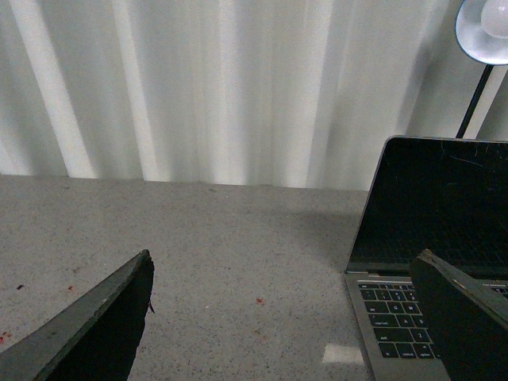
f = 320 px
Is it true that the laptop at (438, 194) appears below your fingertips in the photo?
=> no
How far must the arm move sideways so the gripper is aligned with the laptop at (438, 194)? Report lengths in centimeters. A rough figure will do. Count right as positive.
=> 20
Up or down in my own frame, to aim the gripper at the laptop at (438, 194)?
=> down
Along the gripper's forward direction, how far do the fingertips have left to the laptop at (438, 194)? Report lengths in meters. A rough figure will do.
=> 0.24
